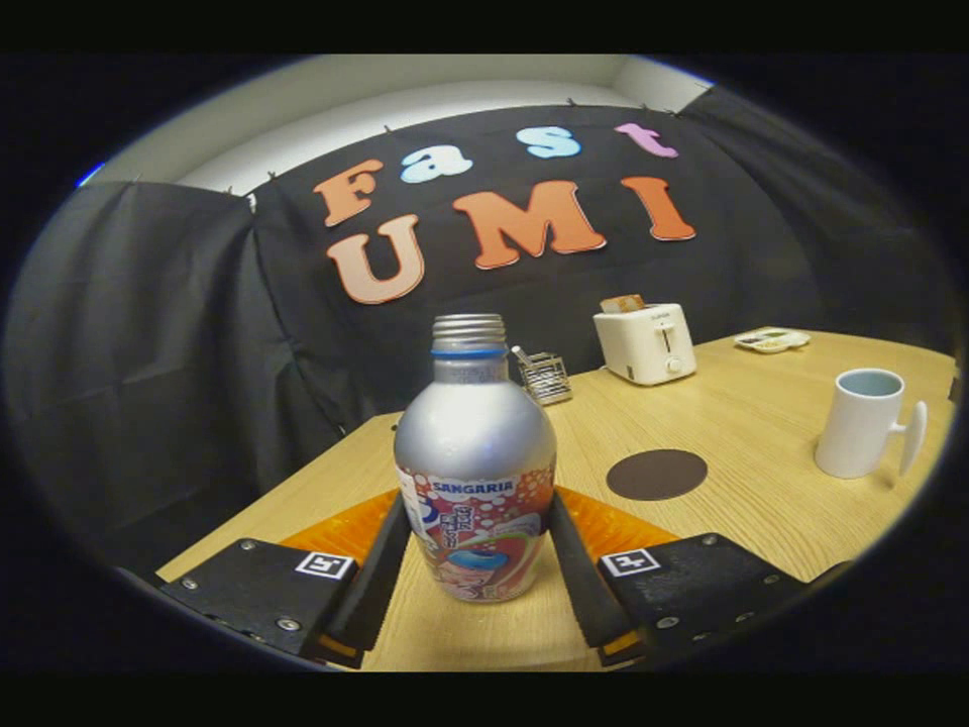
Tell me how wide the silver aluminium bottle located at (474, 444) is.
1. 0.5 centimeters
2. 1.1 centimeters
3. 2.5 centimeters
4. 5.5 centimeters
4
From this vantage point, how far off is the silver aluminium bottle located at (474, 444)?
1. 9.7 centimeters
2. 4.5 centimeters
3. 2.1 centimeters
1
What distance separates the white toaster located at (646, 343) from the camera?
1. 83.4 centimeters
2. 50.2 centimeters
2
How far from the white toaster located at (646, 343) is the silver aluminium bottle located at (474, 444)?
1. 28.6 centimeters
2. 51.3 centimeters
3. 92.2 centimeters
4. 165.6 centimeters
2
